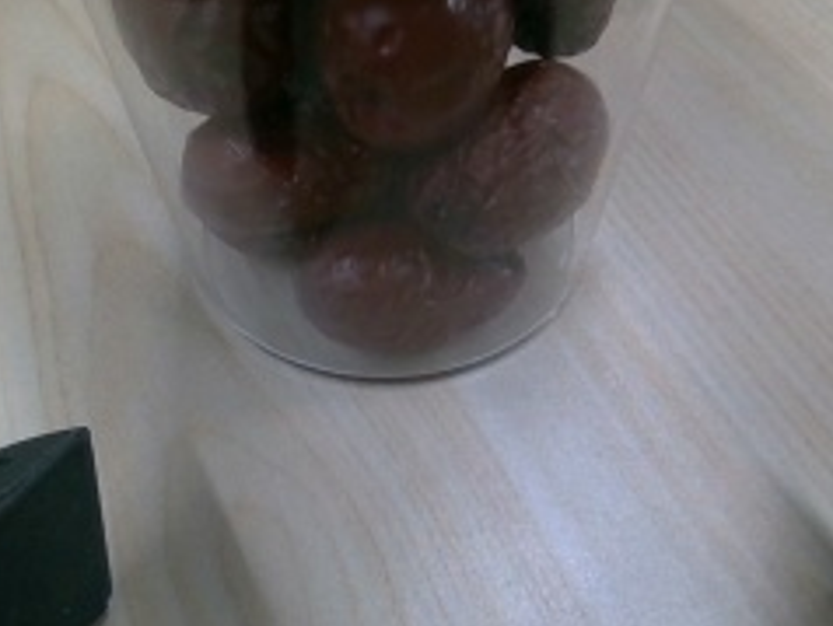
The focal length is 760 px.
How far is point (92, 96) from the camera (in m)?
0.137
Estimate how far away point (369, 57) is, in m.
0.063
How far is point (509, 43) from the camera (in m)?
0.074
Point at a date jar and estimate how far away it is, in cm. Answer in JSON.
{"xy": [383, 127], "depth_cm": 7.6}
